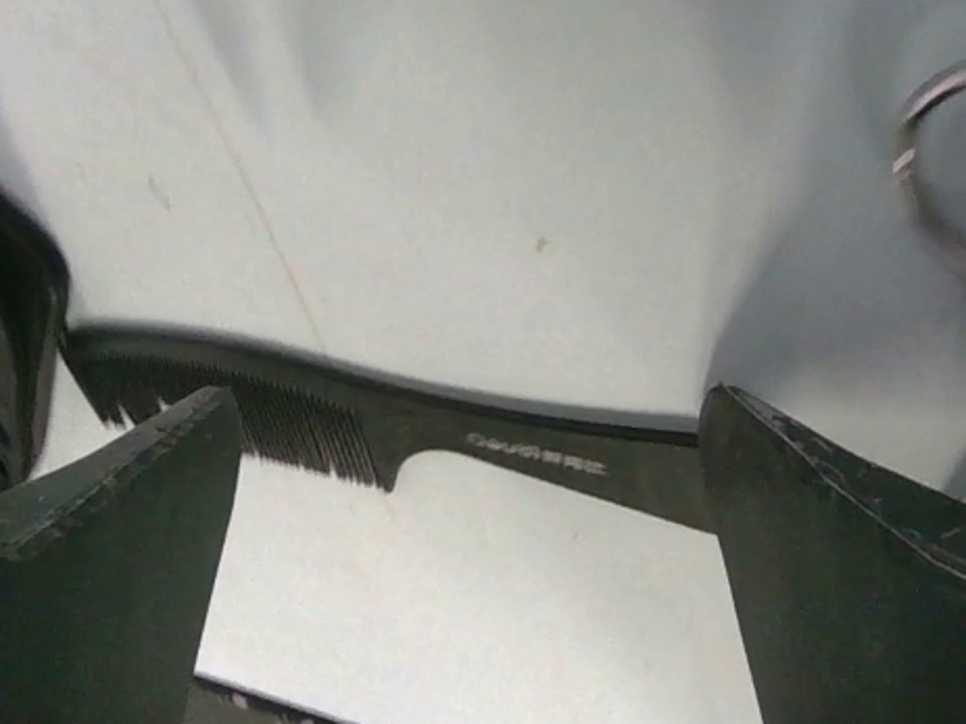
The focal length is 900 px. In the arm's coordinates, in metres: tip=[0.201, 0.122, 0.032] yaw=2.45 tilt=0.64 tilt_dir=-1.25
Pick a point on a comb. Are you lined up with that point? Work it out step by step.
Comb: pixel (339, 422)
Spot straight below the gripper: (532, 340)
Offset right in the image ~ -0.049 m
Offset up in the image ~ -0.041 m
Image right, in the arm's axes = (cos(yaw), sin(yaw)) = (cos(2.45), sin(2.45)) = (-0.770, 0.638)
Image up, in the arm's axes = (-sin(yaw), cos(yaw)) = (-0.638, -0.770)
Move = offset right * image right + offset up * image up = -0.049 * (-0.770, 0.638) + (-0.041) * (-0.638, -0.770) = (0.064, 0.000) m
Goal = tip + move = (0.201, 0.122) + (0.064, 0.000) = (0.265, 0.122) m
Distance to move = sqrt(0.064**2 + 0.000**2) = 0.064 m
Lined up (within 0.02 m)? 0.064 >= 0.02, so no
